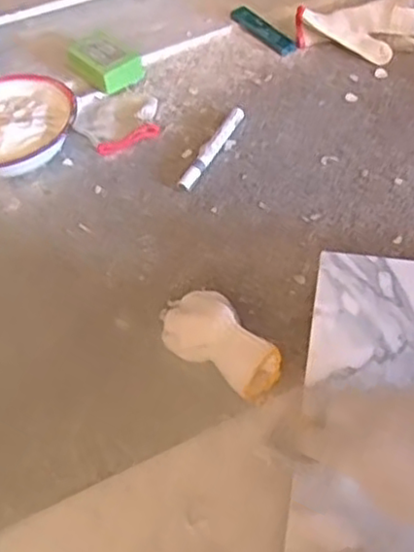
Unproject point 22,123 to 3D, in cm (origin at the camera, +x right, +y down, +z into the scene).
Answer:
(-20.6, -16.9, 79.9)

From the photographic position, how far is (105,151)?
2.676 ft

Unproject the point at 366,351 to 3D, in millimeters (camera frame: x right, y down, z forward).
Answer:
(125, 59, 535)

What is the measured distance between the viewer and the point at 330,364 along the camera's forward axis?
529 millimetres

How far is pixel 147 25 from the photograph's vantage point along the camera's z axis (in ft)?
3.245

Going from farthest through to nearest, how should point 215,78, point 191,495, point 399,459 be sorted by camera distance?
point 215,78 → point 191,495 → point 399,459

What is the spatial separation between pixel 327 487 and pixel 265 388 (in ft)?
0.396

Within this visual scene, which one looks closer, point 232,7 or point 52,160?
point 52,160

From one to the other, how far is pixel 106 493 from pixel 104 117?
1.615ft

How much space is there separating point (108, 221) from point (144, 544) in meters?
0.369

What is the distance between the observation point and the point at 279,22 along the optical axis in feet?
3.160

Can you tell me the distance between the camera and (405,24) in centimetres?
88.0

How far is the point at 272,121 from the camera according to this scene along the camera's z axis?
0.830 metres

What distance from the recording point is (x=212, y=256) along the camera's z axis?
685 millimetres

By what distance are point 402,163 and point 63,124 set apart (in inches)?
14.91

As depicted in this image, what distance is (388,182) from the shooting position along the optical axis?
73.8 centimetres

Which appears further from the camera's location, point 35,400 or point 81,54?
point 81,54

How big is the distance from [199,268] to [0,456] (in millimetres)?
253

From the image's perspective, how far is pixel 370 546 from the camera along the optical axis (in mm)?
450

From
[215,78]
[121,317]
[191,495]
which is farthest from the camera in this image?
[215,78]

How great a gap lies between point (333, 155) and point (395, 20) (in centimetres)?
22.2

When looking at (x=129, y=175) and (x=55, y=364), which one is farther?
(x=129, y=175)

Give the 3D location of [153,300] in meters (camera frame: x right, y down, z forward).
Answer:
(-0.051, 0.024, 0.657)
